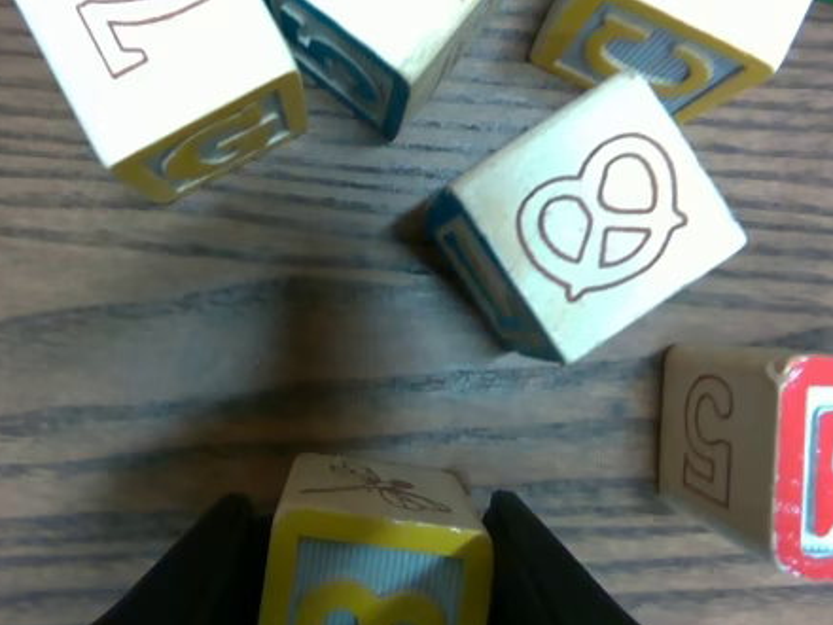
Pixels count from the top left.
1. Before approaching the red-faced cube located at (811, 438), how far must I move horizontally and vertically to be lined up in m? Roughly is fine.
0.06 right and 0.02 up
